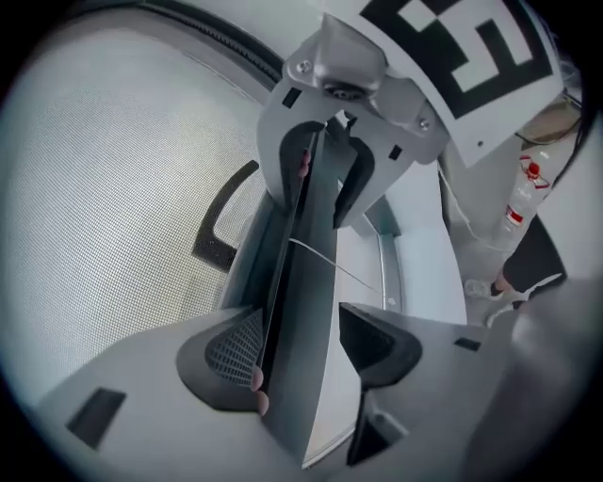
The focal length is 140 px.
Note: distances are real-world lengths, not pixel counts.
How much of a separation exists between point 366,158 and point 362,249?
583 mm

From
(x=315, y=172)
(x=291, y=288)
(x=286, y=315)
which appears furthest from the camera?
(x=315, y=172)

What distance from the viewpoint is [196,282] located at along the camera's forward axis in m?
0.125

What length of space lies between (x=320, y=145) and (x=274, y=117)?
0.737ft

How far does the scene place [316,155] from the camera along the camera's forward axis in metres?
0.223

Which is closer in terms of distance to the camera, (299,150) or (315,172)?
(299,150)

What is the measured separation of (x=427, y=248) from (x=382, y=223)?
28.8 cm

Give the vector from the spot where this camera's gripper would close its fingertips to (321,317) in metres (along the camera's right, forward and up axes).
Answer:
(0.011, 0.014, -0.022)

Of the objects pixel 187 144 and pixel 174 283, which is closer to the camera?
pixel 174 283

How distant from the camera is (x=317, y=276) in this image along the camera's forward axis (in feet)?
0.507

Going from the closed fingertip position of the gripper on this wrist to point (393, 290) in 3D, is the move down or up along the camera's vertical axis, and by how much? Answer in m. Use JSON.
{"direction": "down", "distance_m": 0.200}

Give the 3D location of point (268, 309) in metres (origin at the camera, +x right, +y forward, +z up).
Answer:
(-0.024, 0.092, -0.049)

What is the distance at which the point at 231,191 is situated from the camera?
0.144 m

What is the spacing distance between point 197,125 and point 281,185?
0.203 m

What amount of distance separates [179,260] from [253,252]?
0.093 meters

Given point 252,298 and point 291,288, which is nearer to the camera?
point 252,298

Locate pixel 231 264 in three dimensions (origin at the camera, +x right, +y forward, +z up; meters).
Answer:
(-0.069, 0.130, -0.025)

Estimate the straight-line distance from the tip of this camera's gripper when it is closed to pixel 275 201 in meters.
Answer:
0.095

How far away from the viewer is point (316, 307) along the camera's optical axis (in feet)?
0.400

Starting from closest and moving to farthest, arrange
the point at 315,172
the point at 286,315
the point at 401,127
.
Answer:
the point at 401,127
the point at 286,315
the point at 315,172

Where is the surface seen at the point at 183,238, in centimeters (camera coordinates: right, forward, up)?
(-12.6, 12.6, 0.0)

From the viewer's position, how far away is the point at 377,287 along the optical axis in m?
0.616

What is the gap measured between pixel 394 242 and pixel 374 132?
839mm

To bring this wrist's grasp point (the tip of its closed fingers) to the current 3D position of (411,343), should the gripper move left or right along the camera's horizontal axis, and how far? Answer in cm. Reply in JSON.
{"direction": "right", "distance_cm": 2.7}

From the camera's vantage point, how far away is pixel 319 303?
0.126 m

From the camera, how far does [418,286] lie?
589mm

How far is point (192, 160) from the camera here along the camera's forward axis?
147 mm
